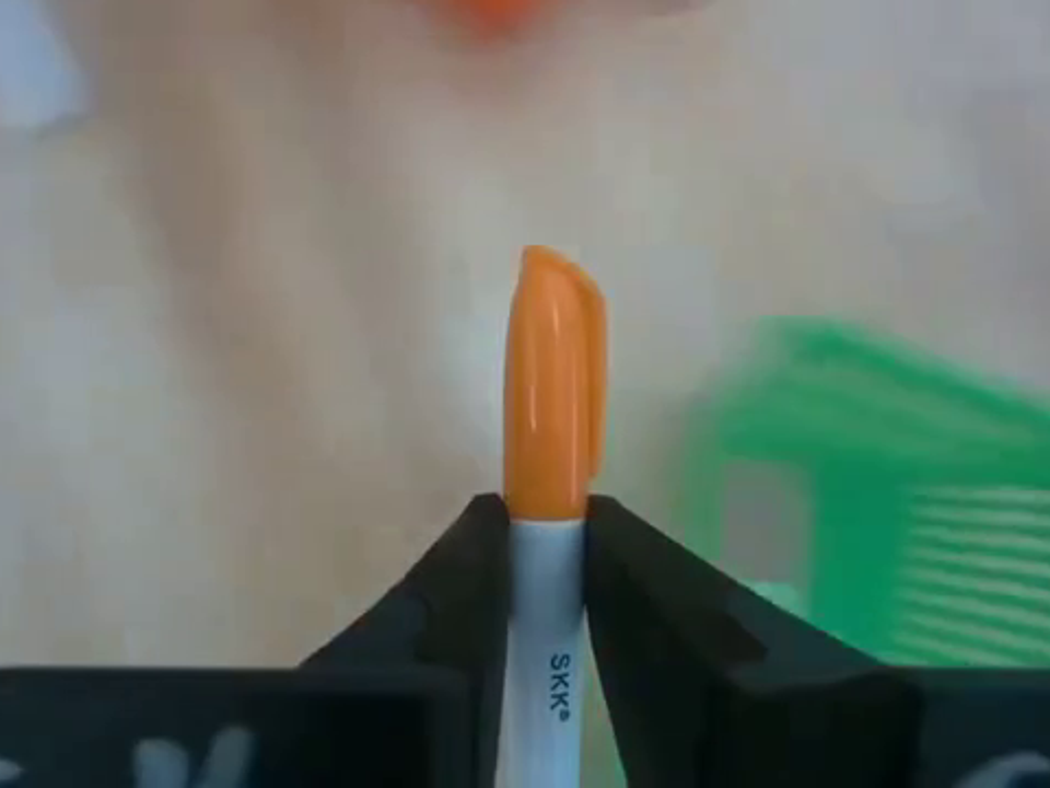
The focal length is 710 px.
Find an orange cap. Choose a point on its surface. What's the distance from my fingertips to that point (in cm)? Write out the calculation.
Where the fingertips would meet: pixel (545, 518), depth ≈ 10.9 cm
Orange cap: pixel (554, 362), depth ≈ 9.6 cm
Forward = object depth - fingertip depth = 9.6 - 10.9 = -1.3 cm
Right of the fingertips ≈ 0.0 cm
Down from the fingertips ≈ -2.3 cm
Distance = √(forward² + right² + down²) = √((-1.3)² + 0.0² + (-2.3)²) = 2.6 cm
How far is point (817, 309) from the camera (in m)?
0.245
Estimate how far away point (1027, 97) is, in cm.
27.4
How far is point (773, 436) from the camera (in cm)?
23.0
